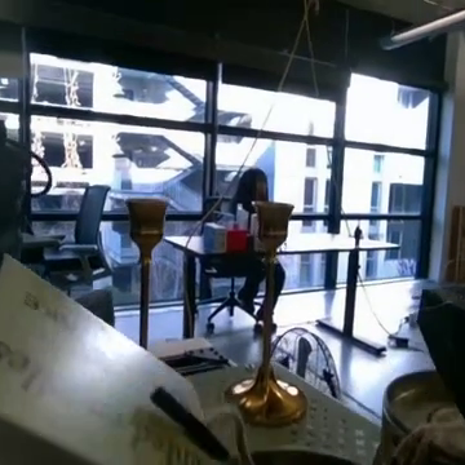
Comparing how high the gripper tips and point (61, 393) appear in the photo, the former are higher.
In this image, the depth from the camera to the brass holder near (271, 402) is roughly 0.321 m.
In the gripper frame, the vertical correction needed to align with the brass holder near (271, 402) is 0.180 m down.
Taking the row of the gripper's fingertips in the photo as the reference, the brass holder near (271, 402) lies below it.
